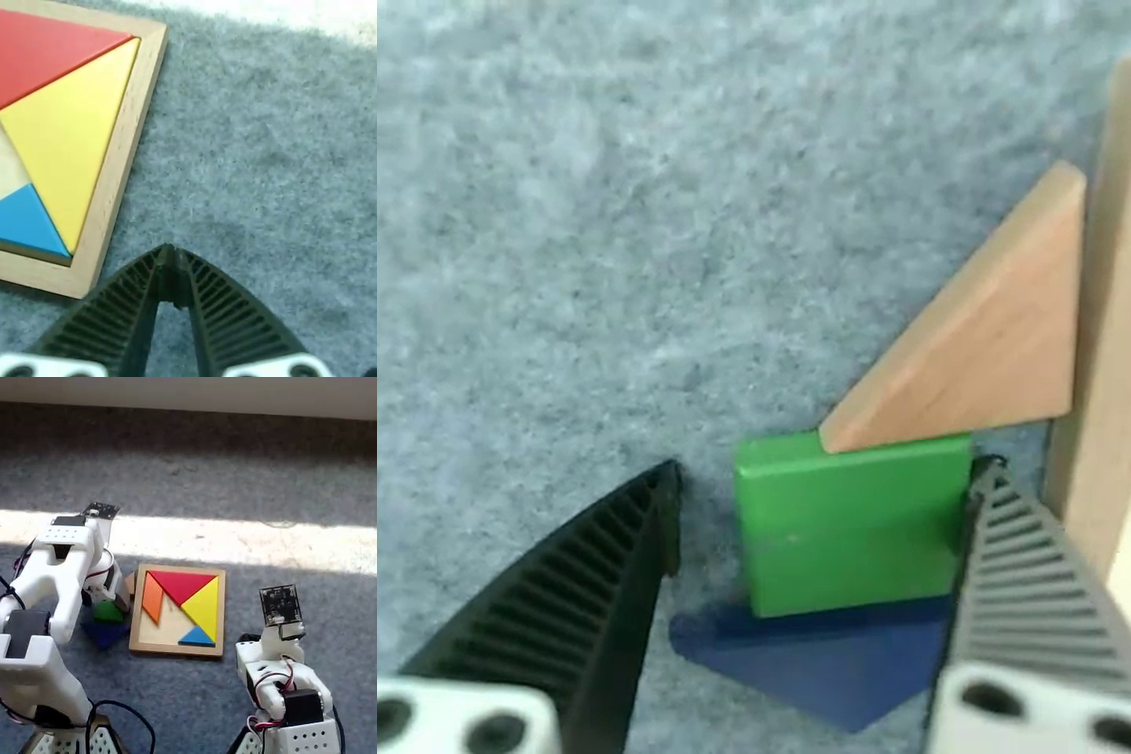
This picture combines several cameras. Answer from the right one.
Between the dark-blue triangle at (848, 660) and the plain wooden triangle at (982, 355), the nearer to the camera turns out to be the plain wooden triangle.
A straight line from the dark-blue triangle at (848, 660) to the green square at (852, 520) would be 3 cm long.
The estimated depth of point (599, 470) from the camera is 11 cm.
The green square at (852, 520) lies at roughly 11 cm from the camera.
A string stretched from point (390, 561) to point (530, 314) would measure 6 cm.
